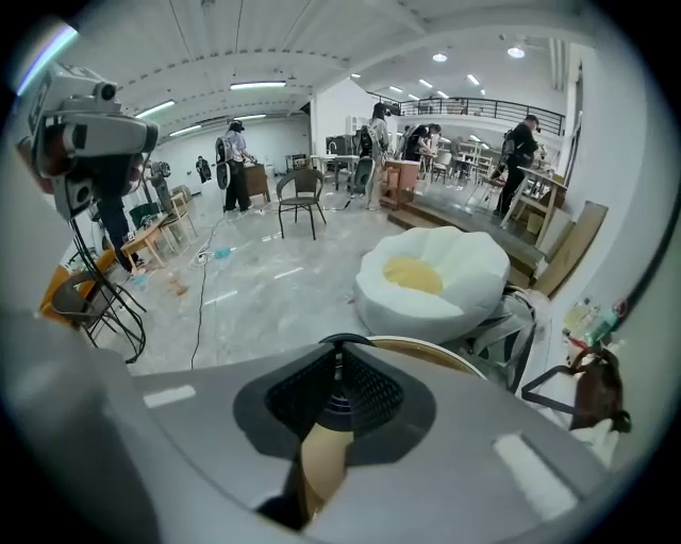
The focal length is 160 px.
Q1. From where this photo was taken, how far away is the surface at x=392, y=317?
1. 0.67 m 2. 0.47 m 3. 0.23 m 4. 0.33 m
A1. 1.

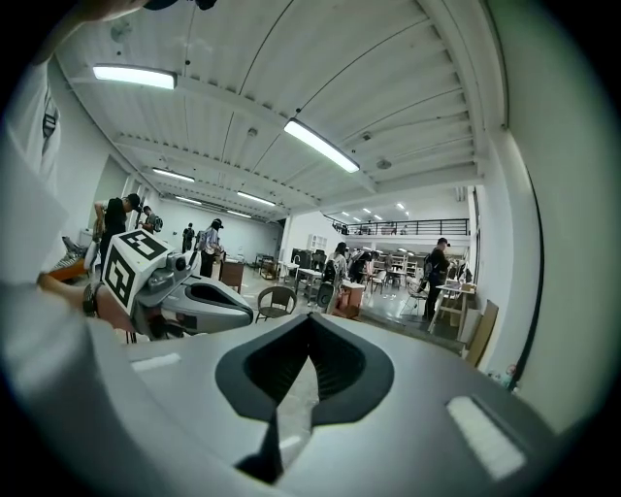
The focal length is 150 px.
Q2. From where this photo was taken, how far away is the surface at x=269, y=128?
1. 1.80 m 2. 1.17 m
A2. 1.

